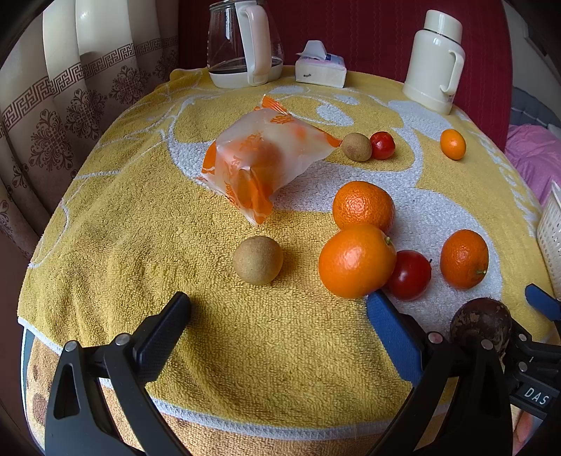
[request] Give the depth of the spot at (404, 114) relative to the camera. Use a full sentence.
[reply] Relative to the camera, the spot at (404, 114) sits at a depth of 26.4 cm.
[request] the spot at (107, 244) further than 20 cm from cam
[reply] No.
[request] Estimate the distance between the camera and the spot at (322, 349). Use a full sentence.
[reply] From the viewpoint of this photo, the spot at (322, 349) is 9.5 cm away.
[request] Quick one: depth of the spot at (166, 163)? Use a full sentence.
[reply] The estimated depth of the spot at (166, 163) from the camera is 19.1 cm.
[request] the spot at (243, 182) further than 30 cm from cam
[reply] No.
